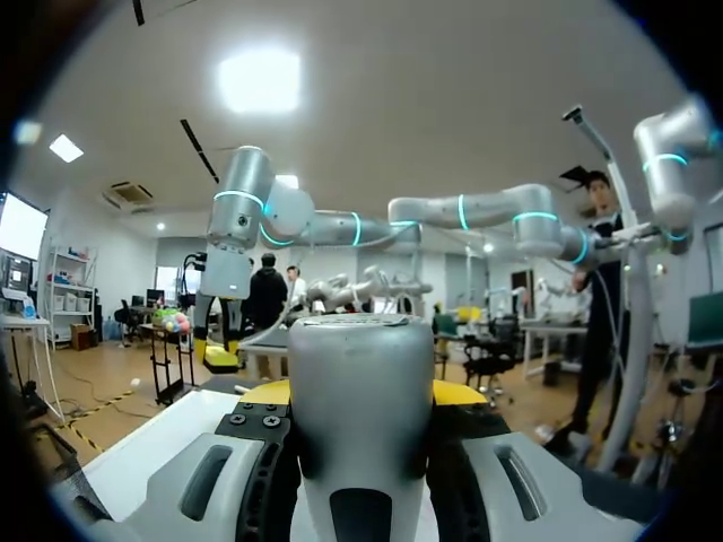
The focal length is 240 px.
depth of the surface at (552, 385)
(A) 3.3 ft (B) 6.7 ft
B
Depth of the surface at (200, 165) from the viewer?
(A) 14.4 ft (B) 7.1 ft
B
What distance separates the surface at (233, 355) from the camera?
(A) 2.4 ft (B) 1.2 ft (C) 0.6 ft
B
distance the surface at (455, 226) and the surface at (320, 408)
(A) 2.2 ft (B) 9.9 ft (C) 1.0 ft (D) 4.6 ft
A
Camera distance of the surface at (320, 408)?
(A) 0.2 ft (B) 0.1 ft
A
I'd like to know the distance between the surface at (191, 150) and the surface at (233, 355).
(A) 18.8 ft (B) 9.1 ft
B
